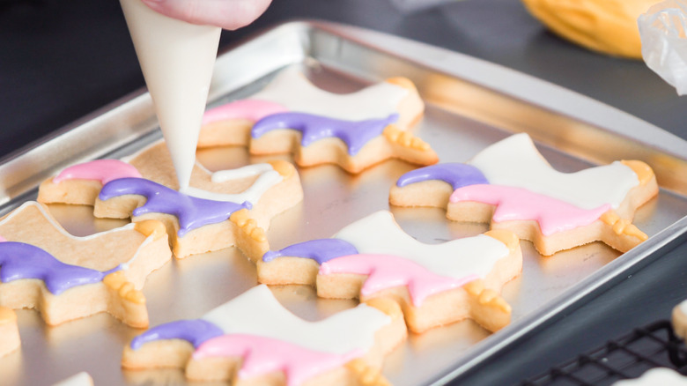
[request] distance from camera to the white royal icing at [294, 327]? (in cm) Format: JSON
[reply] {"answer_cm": 42.4}
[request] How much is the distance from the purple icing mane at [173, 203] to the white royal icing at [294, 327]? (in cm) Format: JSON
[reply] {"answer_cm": 7.9}
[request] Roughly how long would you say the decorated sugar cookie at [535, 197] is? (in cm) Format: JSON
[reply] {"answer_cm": 8.7}
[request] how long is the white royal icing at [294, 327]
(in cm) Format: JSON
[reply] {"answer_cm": 5.6}
